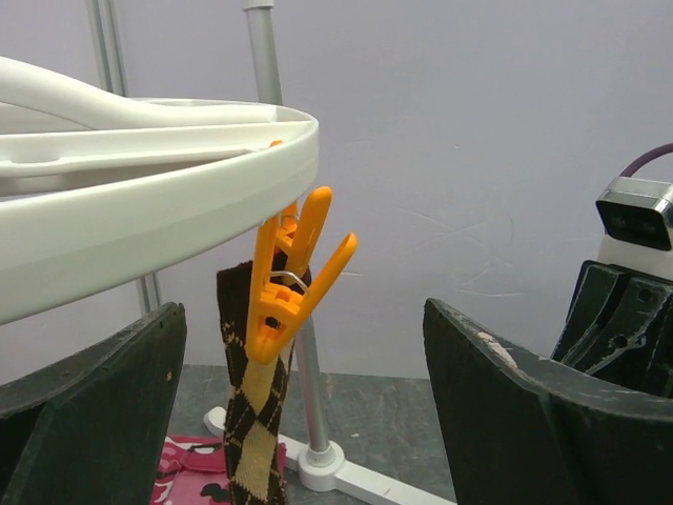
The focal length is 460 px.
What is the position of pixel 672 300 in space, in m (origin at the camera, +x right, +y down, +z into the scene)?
(0.197, 0.028, 0.277)

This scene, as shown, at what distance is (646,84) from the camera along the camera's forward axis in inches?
24.26

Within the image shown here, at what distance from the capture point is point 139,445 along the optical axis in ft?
0.341

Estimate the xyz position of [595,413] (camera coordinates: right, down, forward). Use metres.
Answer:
(0.035, 0.022, 0.063)

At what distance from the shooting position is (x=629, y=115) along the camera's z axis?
0.629 metres

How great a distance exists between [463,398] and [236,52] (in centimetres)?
67.7

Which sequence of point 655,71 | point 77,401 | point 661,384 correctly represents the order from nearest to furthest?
1. point 77,401
2. point 661,384
3. point 655,71

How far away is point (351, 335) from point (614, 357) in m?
0.534

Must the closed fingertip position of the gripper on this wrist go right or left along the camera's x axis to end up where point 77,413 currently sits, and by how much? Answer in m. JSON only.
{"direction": "left", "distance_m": 0.034}

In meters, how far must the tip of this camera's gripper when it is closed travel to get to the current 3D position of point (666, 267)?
0.254

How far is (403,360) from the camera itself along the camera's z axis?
78.2 centimetres

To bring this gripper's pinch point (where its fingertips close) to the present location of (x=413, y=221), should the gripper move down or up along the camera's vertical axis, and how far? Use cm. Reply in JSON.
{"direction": "up", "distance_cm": 6.7}

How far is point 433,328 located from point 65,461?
0.321 feet

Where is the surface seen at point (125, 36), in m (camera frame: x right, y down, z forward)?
(-0.329, -0.337, 0.685)

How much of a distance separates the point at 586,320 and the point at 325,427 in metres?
0.332

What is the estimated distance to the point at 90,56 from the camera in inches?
26.19

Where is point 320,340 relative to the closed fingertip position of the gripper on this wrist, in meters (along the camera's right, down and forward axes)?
(-0.019, 0.134, 0.645)

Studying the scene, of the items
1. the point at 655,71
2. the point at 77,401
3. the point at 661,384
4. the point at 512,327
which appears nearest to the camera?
the point at 77,401

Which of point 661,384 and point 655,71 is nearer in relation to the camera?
point 661,384

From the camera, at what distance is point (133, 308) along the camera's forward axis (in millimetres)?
781

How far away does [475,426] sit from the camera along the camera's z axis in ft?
0.341

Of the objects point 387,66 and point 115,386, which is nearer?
point 115,386

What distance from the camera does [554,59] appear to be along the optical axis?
62.1cm

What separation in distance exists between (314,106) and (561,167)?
0.364 metres

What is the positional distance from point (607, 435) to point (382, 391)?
0.688 m

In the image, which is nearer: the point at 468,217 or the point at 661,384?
the point at 661,384

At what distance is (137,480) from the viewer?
0.102 metres
